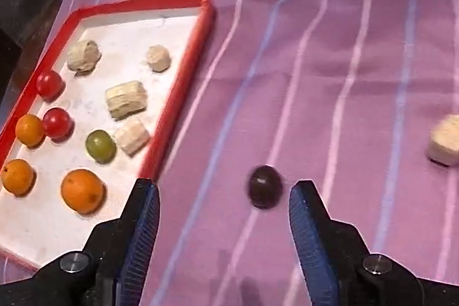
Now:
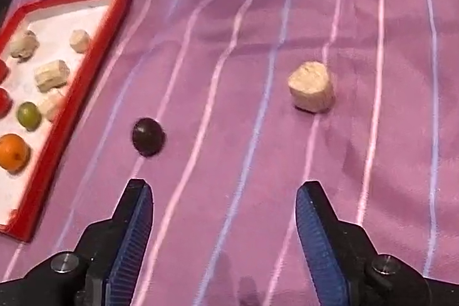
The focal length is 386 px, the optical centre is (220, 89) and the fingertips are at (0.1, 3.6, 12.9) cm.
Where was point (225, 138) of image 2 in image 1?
[356, 192]
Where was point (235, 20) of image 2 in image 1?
[353, 52]
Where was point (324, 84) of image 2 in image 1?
out of view
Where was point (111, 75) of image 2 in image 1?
[201, 103]
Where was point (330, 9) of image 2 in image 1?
[450, 47]
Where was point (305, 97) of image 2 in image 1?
[450, 153]
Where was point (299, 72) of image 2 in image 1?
[444, 126]
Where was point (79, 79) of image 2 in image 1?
[168, 108]
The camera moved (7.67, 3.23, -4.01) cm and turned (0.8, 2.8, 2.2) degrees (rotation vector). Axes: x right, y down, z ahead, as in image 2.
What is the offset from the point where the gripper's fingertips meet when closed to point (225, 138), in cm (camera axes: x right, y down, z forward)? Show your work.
Match in image 1: (356, 192)
Lens distortion: too large to triangulate
Estimated depth ≈ 27.9 cm
Right of the camera = (x - centre x) · depth / focal length = (225 - 220) · 27.9 / 386 = 0.4 cm
Down from the camera = (y - centre y) · depth / focal length = (138 - 89) · 27.9 / 386 = 3.5 cm
From the fingertips = (right, down, depth) - fingertips = (0.4, 3.5, 27.9) - (0.1, 3.6, 12.9) = (0.3, -0.1, 15.0) cm
Is that point where the fingertips would close? no
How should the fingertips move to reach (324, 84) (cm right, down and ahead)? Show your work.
Match in image 1: out of view, so can't triangulate
Estimated depth ≈ 24.8 cm
Right of the camera ≈ 6.9 cm
Down from the camera ≈ -0.3 cm
From the fingertips = (right, down, depth) - fingertips = (6.9, -0.3, 24.8) - (0.1, 3.6, 12.9) = (6.8, -3.9, 11.9) cm
Is that point where the fingertips would close? no
